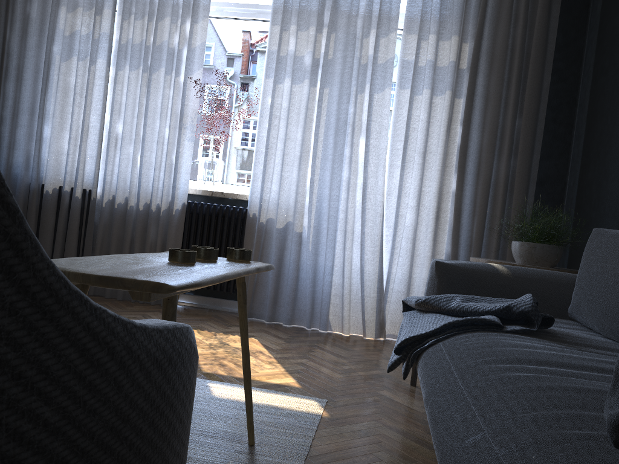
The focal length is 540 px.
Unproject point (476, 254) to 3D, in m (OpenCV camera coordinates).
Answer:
(1.04, 0.09, 3.36)

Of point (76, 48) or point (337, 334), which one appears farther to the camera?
point (76, 48)

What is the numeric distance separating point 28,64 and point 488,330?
377cm

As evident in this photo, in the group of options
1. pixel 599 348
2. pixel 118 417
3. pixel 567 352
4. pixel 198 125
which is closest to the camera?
pixel 118 417

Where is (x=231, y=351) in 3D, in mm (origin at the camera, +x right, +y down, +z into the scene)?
(-390, 555, 2669)

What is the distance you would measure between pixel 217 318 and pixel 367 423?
1810mm

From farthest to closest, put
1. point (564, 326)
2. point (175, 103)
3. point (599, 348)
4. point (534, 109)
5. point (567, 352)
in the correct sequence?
1. point (175, 103)
2. point (534, 109)
3. point (564, 326)
4. point (599, 348)
5. point (567, 352)

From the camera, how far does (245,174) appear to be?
402cm

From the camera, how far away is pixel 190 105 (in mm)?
3656

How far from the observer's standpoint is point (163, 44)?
12.1 feet

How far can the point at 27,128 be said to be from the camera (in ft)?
12.6

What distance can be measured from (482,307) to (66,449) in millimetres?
1625

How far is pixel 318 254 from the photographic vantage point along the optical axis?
3.53m

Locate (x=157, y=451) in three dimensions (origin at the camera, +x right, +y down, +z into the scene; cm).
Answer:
(-11, 16, 40)

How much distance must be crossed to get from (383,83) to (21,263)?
134 inches

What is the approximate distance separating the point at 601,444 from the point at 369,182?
2.77 metres

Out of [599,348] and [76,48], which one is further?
[76,48]

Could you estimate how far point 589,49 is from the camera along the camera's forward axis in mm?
3387

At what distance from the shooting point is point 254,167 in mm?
3606

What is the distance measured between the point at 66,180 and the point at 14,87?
78cm

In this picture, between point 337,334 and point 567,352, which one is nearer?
point 567,352

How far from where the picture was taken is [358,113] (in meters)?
3.44

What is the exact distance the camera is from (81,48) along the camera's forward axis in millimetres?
3790
